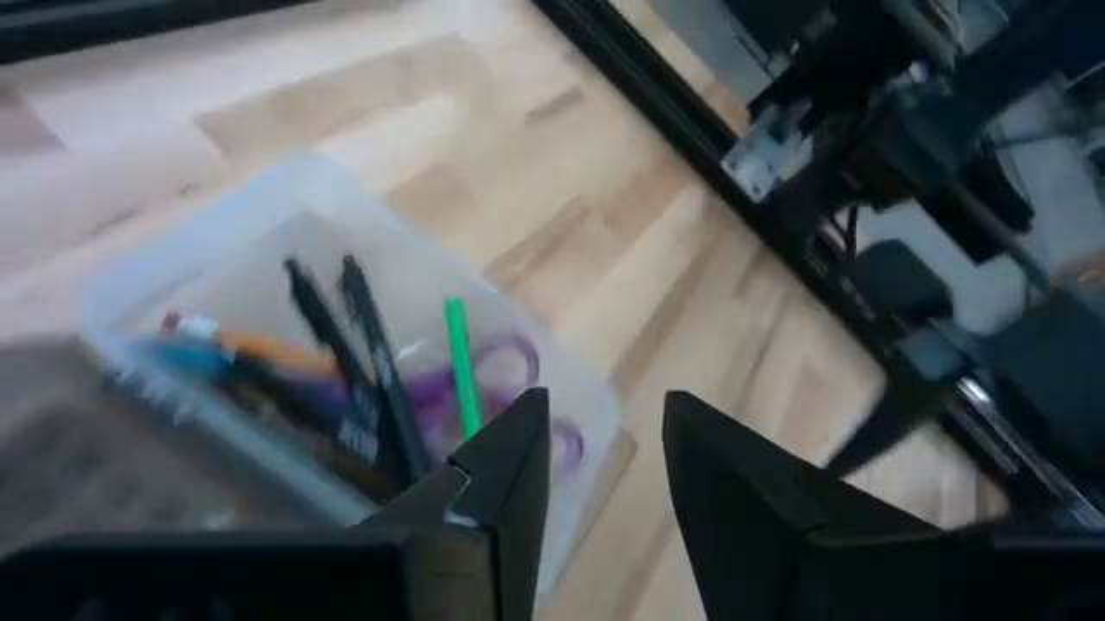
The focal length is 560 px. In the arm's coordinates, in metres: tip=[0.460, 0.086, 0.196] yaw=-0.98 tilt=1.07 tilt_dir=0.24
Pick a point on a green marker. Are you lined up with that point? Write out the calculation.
Green marker: pixel (454, 304)
Going straight down, the gripper lands at: (356, 573)
Error right in the picture: about 0.017 m
Error up in the picture: about 0.129 m
Picture right, in the arm's axes = (cos(yaw), sin(yaw)) = (cos(-0.98), sin(-0.98)) = (0.557, -0.830)
Picture up, in the arm's axes = (-sin(yaw), cos(yaw)) = (0.830, 0.557)
Move = error right * picture right + error up * picture up = 0.017 * (0.557, -0.830) + 0.129 * (0.830, 0.557) = (0.117, 0.058) m
New position = tip + move = (0.460, 0.086) + (0.117, 0.058) = (0.577, 0.144) m
Length of the move = sqrt(0.117^2 + 0.058^2) = 0.131 m
Lined up (within 0.02 m)? 0.131 >= 0.02, so no
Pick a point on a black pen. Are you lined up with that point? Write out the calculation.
Black pen: pixel (354, 287)
Going straight down, the gripper lands at: (356, 573)
Error right in the picture: about -0.032 m
Error up in the picture: about 0.128 m
Picture right, in the arm's axes = (cos(yaw), sin(yaw)) = (cos(-0.98), sin(-0.98)) = (0.557, -0.830)
Picture up, in the arm's axes = (-sin(yaw), cos(yaw)) = (0.830, 0.557)
Move = error right * picture right + error up * picture up = -0.032 * (0.557, -0.830) + 0.128 * (0.830, 0.557) = (0.088, 0.098) m
New position = tip + move = (0.460, 0.086) + (0.088, 0.098) = (0.548, 0.184) m
Length of the move = sqrt(0.088^2 + 0.098^2) = 0.132 m
Lined up (within 0.02 m)? 0.132 >= 0.02, so no
